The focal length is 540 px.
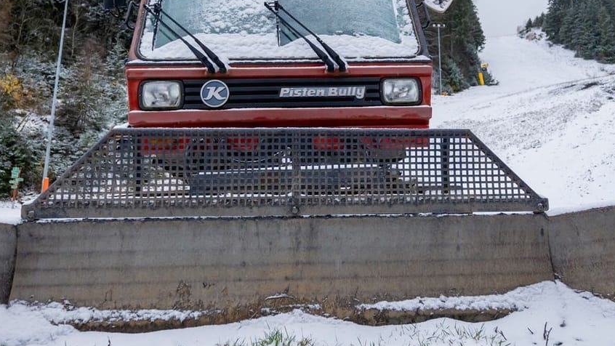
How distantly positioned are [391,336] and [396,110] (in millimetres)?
1823

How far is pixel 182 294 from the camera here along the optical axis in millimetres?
2853

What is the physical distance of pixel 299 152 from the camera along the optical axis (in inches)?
123

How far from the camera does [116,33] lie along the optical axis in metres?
32.3

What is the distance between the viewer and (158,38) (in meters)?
4.35

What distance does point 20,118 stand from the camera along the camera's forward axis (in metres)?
22.3

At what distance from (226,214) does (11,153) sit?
1864cm

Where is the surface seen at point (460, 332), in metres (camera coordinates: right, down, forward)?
(0.78, 0.80, 2.74)

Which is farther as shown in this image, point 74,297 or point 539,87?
point 539,87

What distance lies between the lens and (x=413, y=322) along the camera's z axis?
2880 millimetres

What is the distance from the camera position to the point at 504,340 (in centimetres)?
262

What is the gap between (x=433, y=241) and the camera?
9.75 feet

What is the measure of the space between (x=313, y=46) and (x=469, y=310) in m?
2.27

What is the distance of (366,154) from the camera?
3.20m

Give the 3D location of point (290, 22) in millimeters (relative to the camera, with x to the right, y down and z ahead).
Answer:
(-127, -1245, 4434)

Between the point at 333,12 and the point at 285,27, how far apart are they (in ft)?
1.55

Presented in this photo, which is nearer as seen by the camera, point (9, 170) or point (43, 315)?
point (43, 315)

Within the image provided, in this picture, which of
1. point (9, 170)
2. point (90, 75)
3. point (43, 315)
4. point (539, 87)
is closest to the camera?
point (43, 315)

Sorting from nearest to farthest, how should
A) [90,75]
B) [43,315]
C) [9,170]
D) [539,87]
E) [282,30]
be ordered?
1. [43,315]
2. [282,30]
3. [9,170]
4. [90,75]
5. [539,87]

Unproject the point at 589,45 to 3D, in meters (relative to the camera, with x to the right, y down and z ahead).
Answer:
(35.36, -16.01, 65.36)

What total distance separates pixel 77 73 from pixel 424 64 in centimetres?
2609

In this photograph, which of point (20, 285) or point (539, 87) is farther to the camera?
point (539, 87)

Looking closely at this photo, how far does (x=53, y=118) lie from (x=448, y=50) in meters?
43.1
